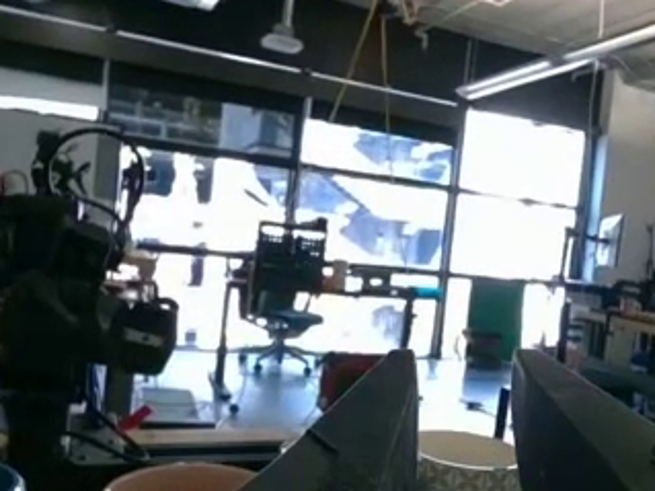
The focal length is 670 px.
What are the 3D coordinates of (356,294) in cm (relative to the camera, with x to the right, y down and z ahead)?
(20.8, 33.4, 452.5)

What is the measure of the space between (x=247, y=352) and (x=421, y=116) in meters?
2.217

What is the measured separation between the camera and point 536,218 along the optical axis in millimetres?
5157

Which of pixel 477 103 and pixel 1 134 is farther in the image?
pixel 477 103

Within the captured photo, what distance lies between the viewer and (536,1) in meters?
4.412

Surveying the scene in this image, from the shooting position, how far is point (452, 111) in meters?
5.125

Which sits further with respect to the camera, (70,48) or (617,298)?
(70,48)

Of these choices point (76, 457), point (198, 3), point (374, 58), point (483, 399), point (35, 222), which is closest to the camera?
point (35, 222)

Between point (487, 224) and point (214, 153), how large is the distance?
209.2cm

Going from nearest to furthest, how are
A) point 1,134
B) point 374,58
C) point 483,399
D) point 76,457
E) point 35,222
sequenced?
1. point 35,222
2. point 76,457
3. point 483,399
4. point 1,134
5. point 374,58

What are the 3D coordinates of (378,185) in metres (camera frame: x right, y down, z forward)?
(0.401, -0.443, 5.035)

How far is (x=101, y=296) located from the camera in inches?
22.81

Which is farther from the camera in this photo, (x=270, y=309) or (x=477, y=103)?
(x=477, y=103)

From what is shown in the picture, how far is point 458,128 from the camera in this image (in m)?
5.124

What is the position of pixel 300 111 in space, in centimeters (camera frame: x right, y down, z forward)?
(-17.0, -95.4, 492.0)

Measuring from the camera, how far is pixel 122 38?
184.77 inches

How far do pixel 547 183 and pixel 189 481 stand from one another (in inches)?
204.47

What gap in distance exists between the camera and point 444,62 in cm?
510.9

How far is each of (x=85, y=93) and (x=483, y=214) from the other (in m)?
2.914

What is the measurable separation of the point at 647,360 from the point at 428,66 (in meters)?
2.812

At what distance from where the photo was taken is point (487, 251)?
16.761 feet

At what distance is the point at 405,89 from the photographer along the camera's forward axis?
506.4 centimetres

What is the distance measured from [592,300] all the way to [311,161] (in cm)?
222.5
